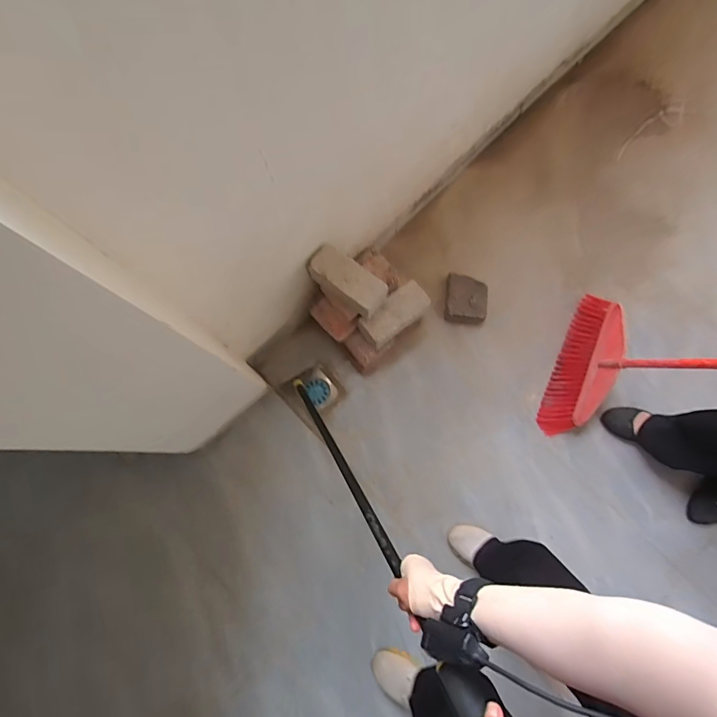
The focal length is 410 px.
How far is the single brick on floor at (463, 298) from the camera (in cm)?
122.3
